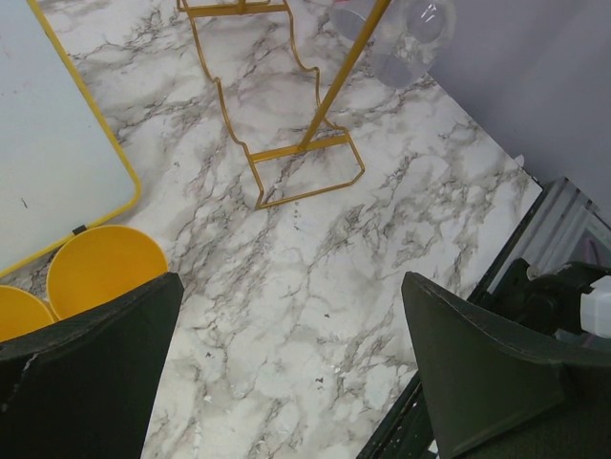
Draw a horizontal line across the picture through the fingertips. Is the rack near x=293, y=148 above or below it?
In the picture, the rack near x=293, y=148 is above the fingertips.

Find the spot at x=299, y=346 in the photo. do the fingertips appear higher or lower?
The fingertips are higher in the photo.

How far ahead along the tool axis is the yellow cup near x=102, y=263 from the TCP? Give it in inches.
The yellow cup near x=102, y=263: 4.1 inches.

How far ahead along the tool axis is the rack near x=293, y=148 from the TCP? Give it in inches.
The rack near x=293, y=148: 12.6 inches.

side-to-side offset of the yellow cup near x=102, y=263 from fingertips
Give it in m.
It's 0.169 meters left.

